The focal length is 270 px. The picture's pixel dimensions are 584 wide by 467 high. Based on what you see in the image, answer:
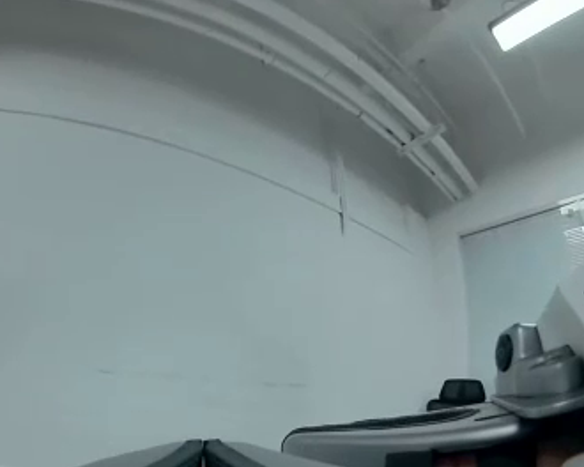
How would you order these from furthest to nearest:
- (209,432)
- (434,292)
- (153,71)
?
(434,292) → (153,71) → (209,432)

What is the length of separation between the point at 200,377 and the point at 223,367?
0.371 feet

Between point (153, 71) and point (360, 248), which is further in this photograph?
point (360, 248)

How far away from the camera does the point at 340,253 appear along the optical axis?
1710 millimetres

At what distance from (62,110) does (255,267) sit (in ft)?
3.94

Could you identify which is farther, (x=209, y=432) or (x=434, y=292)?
(x=434, y=292)

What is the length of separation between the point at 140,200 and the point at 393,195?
208.8cm

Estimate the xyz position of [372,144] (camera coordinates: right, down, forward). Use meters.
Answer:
(0.740, -0.814, 2.588)

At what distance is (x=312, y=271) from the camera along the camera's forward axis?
1.51 meters

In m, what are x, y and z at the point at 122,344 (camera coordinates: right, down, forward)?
(-0.602, 0.386, 0.774)

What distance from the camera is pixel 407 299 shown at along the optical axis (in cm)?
207.4

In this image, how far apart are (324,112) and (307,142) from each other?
524mm

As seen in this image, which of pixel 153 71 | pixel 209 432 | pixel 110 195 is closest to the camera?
pixel 209 432

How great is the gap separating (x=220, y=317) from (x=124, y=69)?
4.746 ft

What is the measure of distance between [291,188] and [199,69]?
3.128 feet

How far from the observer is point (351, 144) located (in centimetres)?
231.9

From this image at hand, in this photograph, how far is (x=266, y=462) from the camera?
0.227ft

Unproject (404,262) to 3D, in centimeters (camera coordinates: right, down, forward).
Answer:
(89.4, 20.0, 219.7)

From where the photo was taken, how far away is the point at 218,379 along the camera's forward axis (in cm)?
95.8

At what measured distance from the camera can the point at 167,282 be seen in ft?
3.20

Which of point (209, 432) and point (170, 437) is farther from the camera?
point (209, 432)

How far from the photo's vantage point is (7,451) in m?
0.34

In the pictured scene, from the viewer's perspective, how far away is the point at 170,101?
135.5 centimetres
